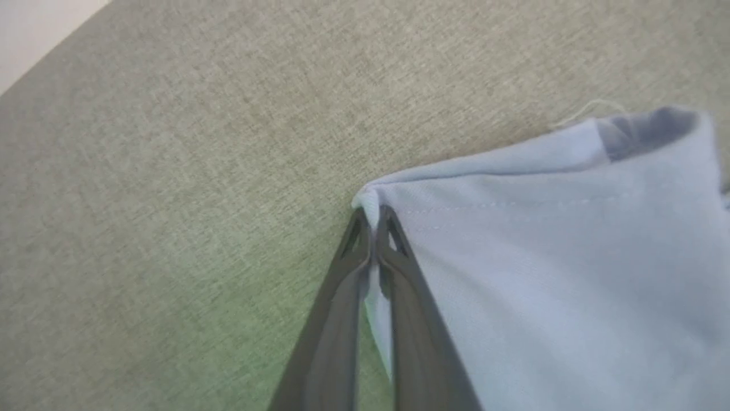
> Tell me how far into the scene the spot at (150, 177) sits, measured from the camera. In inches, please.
3.4 inches
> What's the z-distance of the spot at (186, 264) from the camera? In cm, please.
8.7 centimetres
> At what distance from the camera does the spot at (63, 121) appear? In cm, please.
8.0 centimetres
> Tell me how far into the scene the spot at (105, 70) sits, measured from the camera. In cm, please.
8.4 centimetres
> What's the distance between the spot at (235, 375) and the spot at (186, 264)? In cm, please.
3.9 centimetres
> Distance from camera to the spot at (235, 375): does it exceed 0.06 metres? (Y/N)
Y
